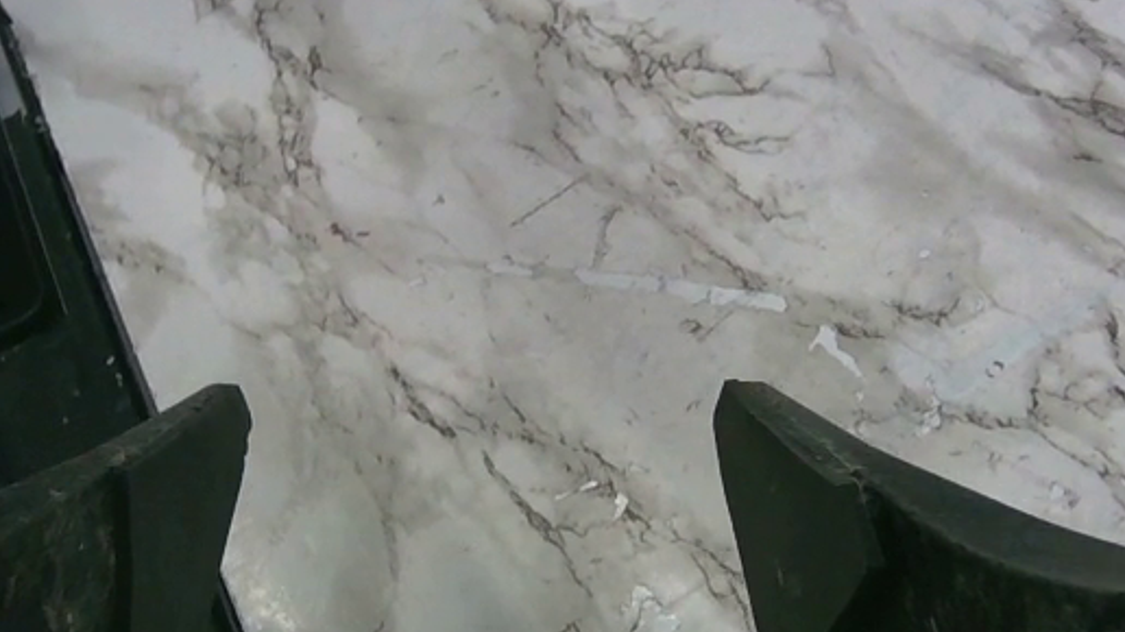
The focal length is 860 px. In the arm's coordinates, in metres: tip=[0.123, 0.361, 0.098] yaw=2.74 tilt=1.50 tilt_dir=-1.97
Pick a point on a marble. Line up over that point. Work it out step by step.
Marble: at (502, 110)
Going straight down, the gripper lands at: (525, 561)
Error right in the image: about -0.004 m
Error up in the image: about 0.161 m
Image right, in the arm's axes = (cos(yaw), sin(yaw)) = (cos(2.74), sin(2.74)) = (-0.920, 0.391)
Image up, in the arm's axes = (-sin(yaw), cos(yaw)) = (-0.391, -0.920)
Move = error right * image right + error up * image up = -0.004 * (-0.920, 0.391) + 0.161 * (-0.391, -0.920) = (-0.059, -0.150) m
Goal = tip + move = (0.123, 0.361) + (-0.059, -0.150) = (0.064, 0.211) m
Length of the move = sqrt((-0.059)^2 + (-0.150)^2) = 0.161 m
Lined up already (within 0.02 m)? 0.161 >= 0.02, so no
